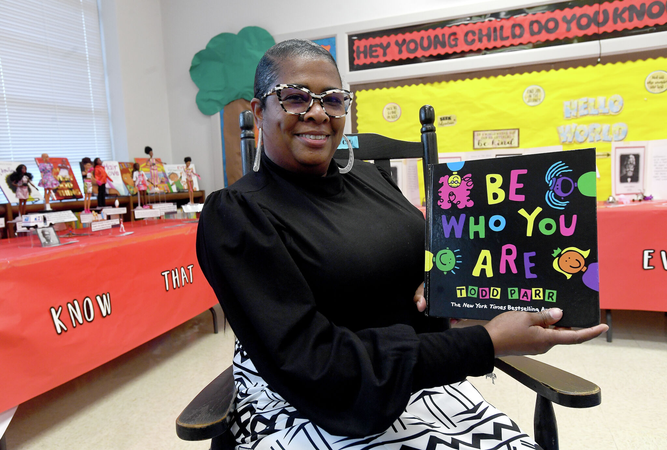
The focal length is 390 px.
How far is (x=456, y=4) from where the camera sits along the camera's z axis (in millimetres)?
2576

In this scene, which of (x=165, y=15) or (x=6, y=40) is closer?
(x=6, y=40)

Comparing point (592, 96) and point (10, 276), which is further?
point (592, 96)

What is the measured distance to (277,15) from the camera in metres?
2.99

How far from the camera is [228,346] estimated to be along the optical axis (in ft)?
7.61

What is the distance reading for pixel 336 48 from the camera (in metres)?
2.84

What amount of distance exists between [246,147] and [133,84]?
2.47 meters

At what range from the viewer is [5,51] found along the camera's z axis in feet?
8.11

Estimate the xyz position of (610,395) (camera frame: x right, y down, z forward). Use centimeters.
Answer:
(116, 71, 165)

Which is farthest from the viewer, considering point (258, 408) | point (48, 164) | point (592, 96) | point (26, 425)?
point (592, 96)

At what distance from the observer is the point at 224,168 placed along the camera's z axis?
10.5ft

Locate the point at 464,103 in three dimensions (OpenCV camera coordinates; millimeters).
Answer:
(871, -805, 2615)

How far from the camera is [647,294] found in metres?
1.99

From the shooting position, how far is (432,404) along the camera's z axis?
30.7 inches

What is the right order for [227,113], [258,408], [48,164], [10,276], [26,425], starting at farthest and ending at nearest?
[227,113] → [48,164] → [26,425] → [10,276] → [258,408]

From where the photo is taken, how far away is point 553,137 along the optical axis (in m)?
2.48

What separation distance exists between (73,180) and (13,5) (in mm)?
1319

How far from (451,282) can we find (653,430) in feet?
4.55

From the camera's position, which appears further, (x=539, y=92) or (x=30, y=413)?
(x=539, y=92)

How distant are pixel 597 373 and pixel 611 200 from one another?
3.31 ft

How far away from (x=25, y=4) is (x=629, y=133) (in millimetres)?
3880

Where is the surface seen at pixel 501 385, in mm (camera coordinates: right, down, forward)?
(772, 739, 1812)

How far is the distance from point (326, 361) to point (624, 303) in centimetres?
210
